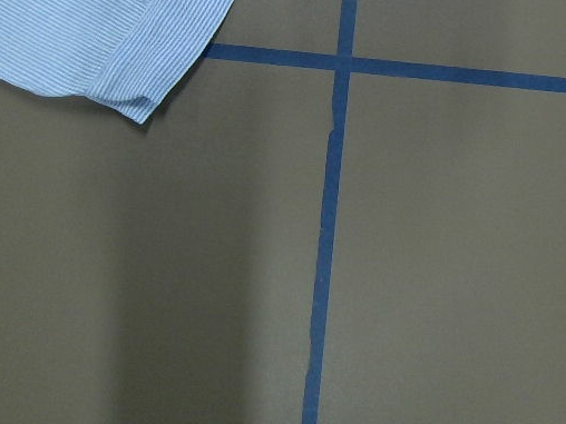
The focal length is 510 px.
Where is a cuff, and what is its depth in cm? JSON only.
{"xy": [181, 20], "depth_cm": 32.9}
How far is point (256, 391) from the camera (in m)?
0.339
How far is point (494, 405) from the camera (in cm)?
34.6
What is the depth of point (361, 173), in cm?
33.9
